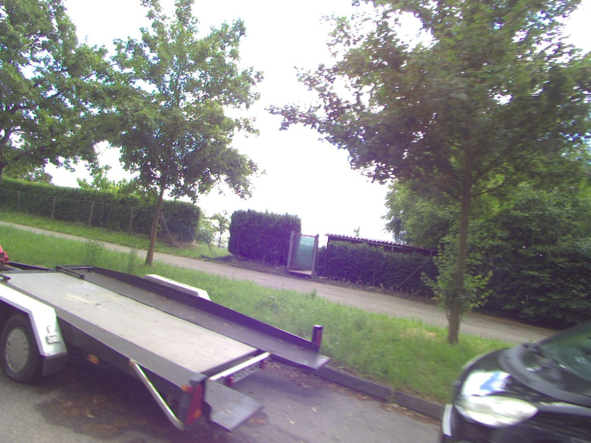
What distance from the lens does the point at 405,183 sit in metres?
6.61

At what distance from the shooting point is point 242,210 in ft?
57.3

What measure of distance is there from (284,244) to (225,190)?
24.4 feet

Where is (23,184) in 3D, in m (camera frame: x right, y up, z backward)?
(-18.38, 2.42, -24.05)

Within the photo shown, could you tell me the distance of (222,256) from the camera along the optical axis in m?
17.9

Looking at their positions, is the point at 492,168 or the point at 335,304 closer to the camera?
the point at 492,168

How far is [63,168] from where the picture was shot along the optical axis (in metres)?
15.0

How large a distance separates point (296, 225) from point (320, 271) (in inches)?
88.5

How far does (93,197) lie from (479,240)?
67.8 feet

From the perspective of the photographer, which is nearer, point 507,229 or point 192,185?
point 192,185

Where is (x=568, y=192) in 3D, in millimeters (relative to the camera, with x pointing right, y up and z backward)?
(3987, 408, -5490)

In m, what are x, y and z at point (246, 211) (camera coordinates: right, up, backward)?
(-2.37, 0.47, -17.42)

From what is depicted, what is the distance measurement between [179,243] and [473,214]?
607 inches

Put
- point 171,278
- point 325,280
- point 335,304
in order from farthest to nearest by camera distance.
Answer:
point 325,280 → point 335,304 → point 171,278

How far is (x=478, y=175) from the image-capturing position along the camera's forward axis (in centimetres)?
640

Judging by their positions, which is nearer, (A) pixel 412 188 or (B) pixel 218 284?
(A) pixel 412 188

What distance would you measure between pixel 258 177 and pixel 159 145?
285 centimetres

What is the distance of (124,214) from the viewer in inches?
817

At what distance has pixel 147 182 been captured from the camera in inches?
383

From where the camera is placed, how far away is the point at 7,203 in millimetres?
24467

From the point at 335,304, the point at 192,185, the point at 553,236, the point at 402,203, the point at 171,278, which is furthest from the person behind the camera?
the point at 402,203

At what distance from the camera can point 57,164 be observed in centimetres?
1462

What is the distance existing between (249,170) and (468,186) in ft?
18.7
